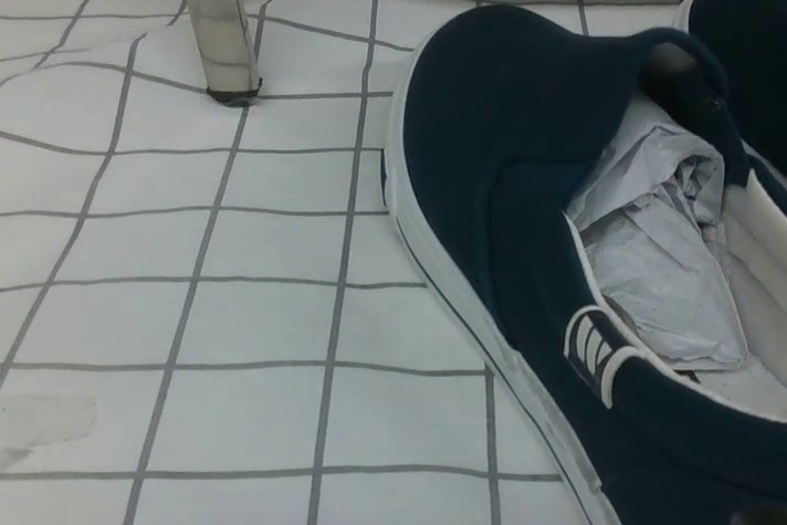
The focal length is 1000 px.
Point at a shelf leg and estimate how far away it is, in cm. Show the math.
Location: (217, 13)
Endpoints: (191, 20), (243, 7)
Apparent size = √((243 - 191)² + (20 - 7)²) = 54 px
Real size ≈ 2.1 cm
Depth = focal length × real size / apparent size = 1000 × 2.1 / 54 = 38.9 cm
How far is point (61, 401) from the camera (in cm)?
28.8
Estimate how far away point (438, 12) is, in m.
0.451
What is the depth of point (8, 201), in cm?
35.8
